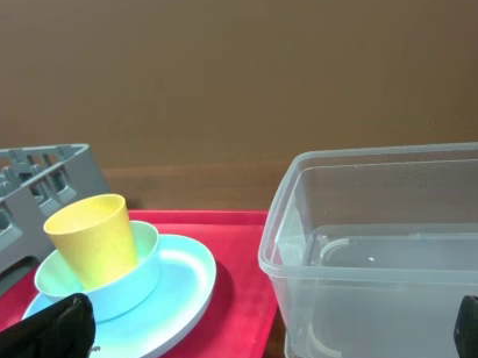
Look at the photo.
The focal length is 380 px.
If you push the yellow cup sideways from its left side, as seen from the camera, does it move toward the gripper or away from the gripper?
Answer:
toward the gripper
Suppose the yellow cup moved straight down the image without any sideways drift. Would it end up in the left half of the frame?
Answer:
yes
